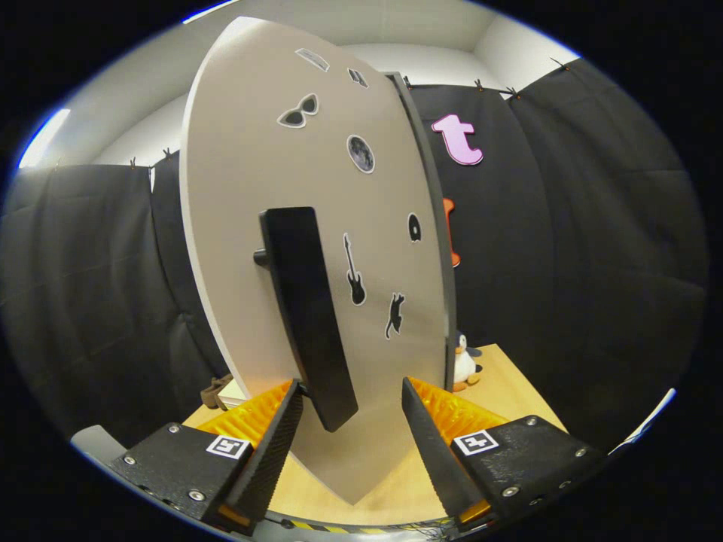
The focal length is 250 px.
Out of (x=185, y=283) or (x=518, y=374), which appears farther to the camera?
(x=185, y=283)

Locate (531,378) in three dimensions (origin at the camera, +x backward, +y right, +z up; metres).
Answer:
(-0.833, 0.797, -0.552)

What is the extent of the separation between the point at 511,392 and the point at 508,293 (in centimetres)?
44.5

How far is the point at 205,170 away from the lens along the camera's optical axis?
0.10 m

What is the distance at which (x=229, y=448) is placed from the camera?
0.185 ft

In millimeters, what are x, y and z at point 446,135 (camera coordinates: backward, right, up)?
(-773, 331, 597)

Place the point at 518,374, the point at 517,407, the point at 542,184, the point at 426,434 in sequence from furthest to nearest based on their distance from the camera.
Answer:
the point at 542,184
the point at 518,374
the point at 517,407
the point at 426,434

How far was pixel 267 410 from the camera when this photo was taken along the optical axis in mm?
102

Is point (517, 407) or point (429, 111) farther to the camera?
point (429, 111)

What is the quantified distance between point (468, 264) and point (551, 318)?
483mm

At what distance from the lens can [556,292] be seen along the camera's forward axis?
774 millimetres

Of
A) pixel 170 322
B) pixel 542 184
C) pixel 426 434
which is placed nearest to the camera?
pixel 426 434

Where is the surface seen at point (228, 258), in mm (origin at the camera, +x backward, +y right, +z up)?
(-114, -68, 8)

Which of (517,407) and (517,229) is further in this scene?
(517,229)

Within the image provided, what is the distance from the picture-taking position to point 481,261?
2.727ft

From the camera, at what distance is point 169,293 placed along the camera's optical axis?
897mm

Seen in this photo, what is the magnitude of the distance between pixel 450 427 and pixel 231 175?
182 millimetres

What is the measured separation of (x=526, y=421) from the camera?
0.214ft

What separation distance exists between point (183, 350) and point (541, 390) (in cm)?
174.7

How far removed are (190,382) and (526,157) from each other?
1.87 meters

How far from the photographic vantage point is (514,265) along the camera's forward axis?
2.648 ft

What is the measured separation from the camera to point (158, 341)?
80.4cm

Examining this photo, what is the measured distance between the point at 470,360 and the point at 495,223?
1.829ft
